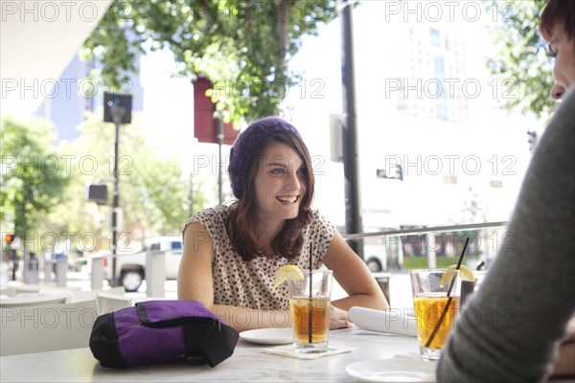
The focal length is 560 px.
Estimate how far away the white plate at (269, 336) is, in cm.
139.8
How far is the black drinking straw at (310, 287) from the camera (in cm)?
123.7
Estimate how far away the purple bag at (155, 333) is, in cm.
108.5
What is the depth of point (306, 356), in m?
1.216
